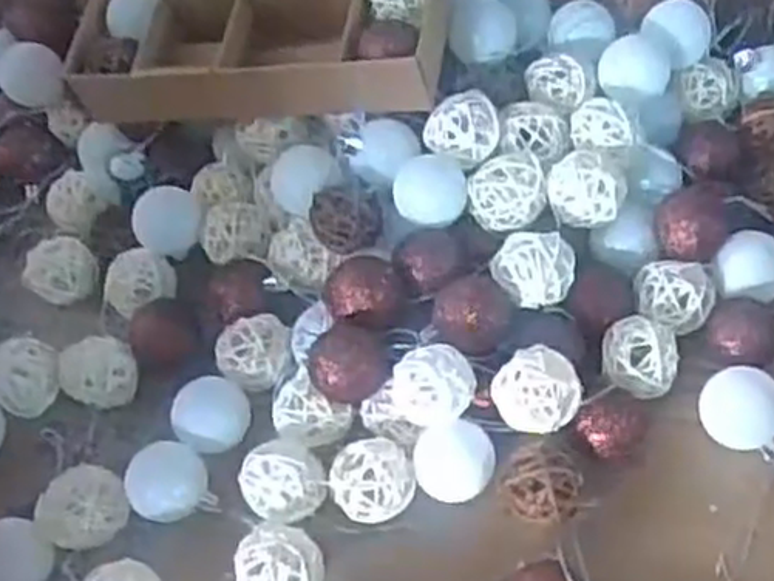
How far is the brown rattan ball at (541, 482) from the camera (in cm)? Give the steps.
Edges: (499, 482), (583, 482)
Actual size: about 3.9 cm
Size in the image = 583 - 499 = 84 px
Focal length: about 990 px
Depth = focal length * actual size / size in the image = 990 * 3.9 / 84 = 46.0 cm
